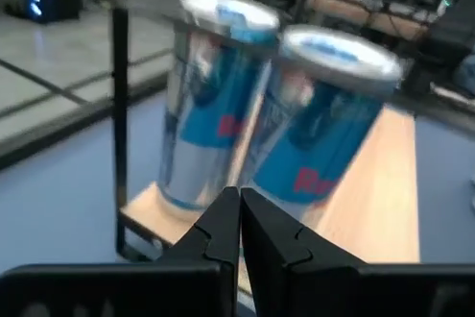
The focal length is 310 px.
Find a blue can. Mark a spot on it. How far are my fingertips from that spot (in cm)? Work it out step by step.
Where the fingertips would meet: pixel (238, 201), depth ≈ 11.0 cm
Blue can: pixel (313, 123), depth ≈ 14.3 cm
Ahead = object depth − fingertip depth = 14.3 − 11.0 = 3.3 cm
Right of the fingertips ≈ 3.7 cm
Down from the fingertips ≈ -3.0 cm
Distance = √(ahead² + right² + down²) = √(3.3² + 3.7² + (-3.0)²) = 5.8 cm
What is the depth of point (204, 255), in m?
0.061
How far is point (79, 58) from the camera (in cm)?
237.0
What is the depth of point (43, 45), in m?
2.432
